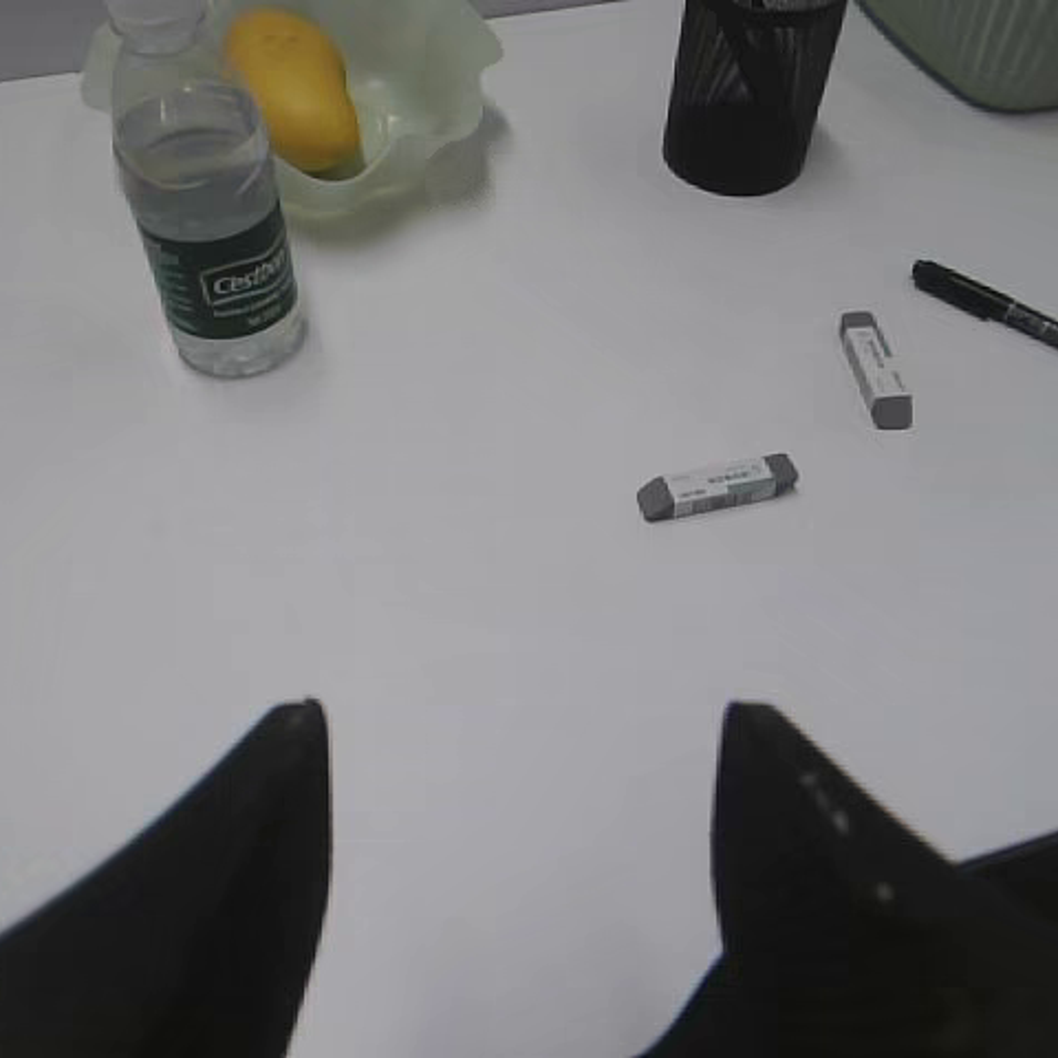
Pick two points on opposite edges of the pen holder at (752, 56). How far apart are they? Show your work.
Physical size ≈ 7.3 cm
Edge pixels: (675, 79), (819, 103)
Size in the image = √((819 − 675)² + (103 − 79)²) = 146 px
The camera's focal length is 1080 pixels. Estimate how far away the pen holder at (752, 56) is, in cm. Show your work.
Distance = focal length × physical size ÷ size in the image = 1080 × 7.3 ÷ 146 = 54.0 cm
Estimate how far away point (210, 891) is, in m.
0.08
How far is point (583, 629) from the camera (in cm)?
40.3
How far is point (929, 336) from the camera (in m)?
0.51
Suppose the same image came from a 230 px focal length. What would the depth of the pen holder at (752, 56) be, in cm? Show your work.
Distance = focal length × physical size ÷ size in the image = 230 × 7.3 ÷ 146 = 11.5 cm
